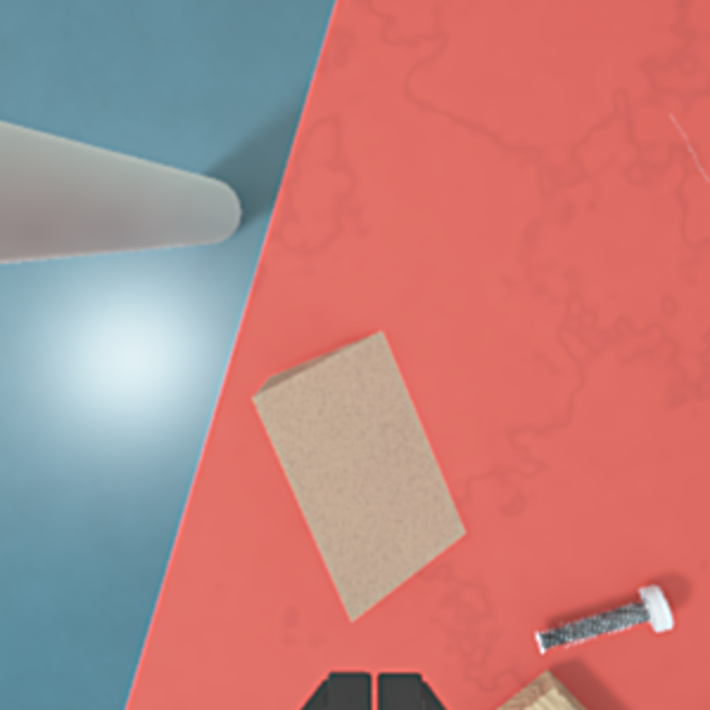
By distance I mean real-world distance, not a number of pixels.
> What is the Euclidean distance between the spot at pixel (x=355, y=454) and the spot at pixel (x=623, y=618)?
Approximately 4 inches.
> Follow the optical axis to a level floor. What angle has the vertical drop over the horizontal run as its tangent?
Approximately 81°.
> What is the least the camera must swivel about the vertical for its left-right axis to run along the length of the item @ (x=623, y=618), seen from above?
Approximately 18°.
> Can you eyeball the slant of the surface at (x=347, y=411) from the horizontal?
Approximately 40°.
